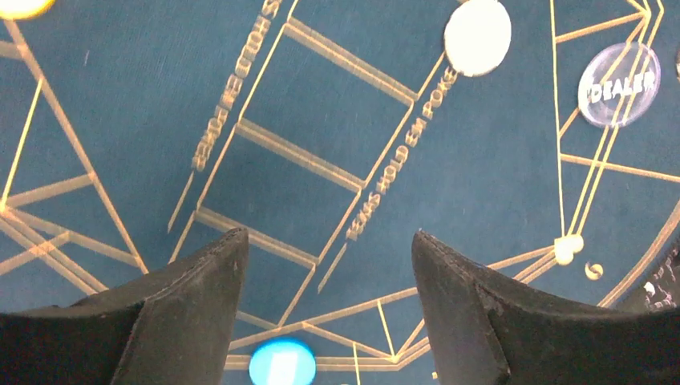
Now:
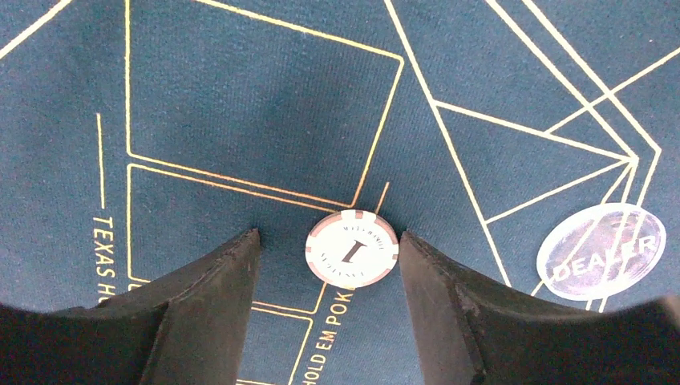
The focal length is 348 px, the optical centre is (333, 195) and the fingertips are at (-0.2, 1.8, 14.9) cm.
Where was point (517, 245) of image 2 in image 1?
[570, 65]
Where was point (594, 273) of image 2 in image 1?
[615, 99]
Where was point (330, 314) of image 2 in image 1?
[428, 100]
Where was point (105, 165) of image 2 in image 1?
out of view
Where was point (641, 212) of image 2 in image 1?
[649, 51]
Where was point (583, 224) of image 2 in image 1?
[614, 53]
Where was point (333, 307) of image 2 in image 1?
[434, 93]
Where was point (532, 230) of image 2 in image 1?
[580, 55]
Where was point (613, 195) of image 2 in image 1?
[635, 37]
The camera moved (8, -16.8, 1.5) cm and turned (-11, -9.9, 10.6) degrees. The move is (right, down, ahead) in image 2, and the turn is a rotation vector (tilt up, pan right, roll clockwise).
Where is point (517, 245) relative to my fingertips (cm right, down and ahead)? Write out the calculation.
In image 1: (570, 65)
Lens distortion: small
Without the rotation = (570, 65) rotated by (11, 9.9, -10.6) degrees = (664, -109)
Parallax in y = -109 - 245 = -354 px
Pixels from centre = -109 - 195 = -304 px
Depth = (focal length * move down - pixels from centre * move ahead) / parallax = (348 * (-16.8) - (-304) * 1.5) / (-354) = (-5846.4 - (-456)) / (-354) = -5390.4 / (-354) = 15.2 cm
Right of the camera = (x - centre x) * depth / focal length = (517 - 333) * 15.2 / 348 = 8.0 cm
Down from the camera = (y - centre y) * depth / focal length = (245 - 195) * 15.2 / 348 = 2.2 cm
From the fingertips = (right, down, depth) - fingertips = (8.0, 2.2, 15.2) - (-0.2, 1.8, 14.9) = (8.2, 0.4, 0.3) cm
Is that point where the fingertips would close? no
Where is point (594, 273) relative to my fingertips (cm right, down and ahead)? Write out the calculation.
In image 1: (615, 99)
Lens distortion: small
Without the rotation = (615, 99) rotated by (11, 9.9, -10.6) degrees = (733, -79)
Parallax in y = -79 - 273 = -352 px
Pixels from centre = -79 - 195 = -274 px
Depth = (focal length * move down - pixels from centre * move ahead) / parallax = (348 * (-16.8) - (-274) * 1.5) / (-352) = (-5846.4 - (-411)) / (-352) = -5435.4 / (-352) = 15.4 cm
Right of the camera ≈ 11.7 cm
Down from the camera ≈ 3.5 cm
From the fingertips = (right, down, depth) - fingertips = (11.7, 3.5, 15.4) - (-0.2, 1.8, 14.9) = (11.9, 1.7, 0.5) cm
Is that point where the fingertips would close? no
